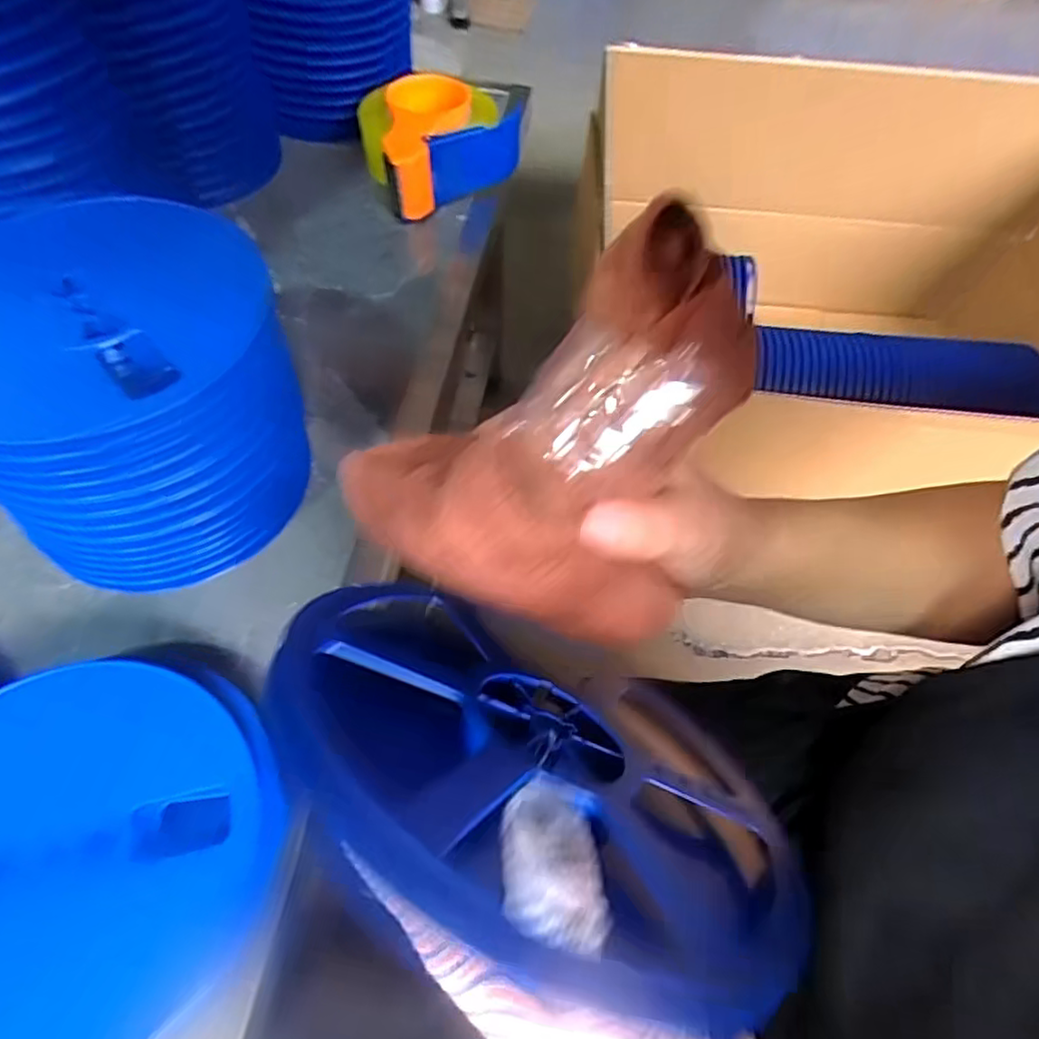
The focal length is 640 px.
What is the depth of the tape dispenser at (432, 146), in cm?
63.5
